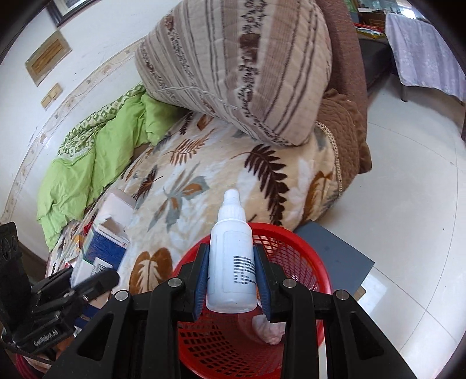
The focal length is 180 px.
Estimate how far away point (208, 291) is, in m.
0.097
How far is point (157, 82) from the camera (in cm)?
52.3
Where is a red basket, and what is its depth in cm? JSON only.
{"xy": [220, 346], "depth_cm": 20.5}
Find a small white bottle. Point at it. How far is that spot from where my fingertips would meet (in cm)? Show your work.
Where the fingertips would meet: pixel (231, 250), depth: about 12.9 cm
Small white bottle: pixel (232, 292), depth: about 9.2 cm
Forward = object depth - fingertip depth = 9.2 - 12.9 = -3.7 cm
Right of the fingertips: about 0.0 cm
Down from the fingertips: about 1.5 cm
Distance = sqrt(forward^2 + right^2 + down^2) = sqrt((-3.7)^2 + 0.0^2 + 1.5^2) = 4.0 cm
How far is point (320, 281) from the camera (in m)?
0.153
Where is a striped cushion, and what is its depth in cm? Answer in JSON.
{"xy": [250, 63], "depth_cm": 17.7}
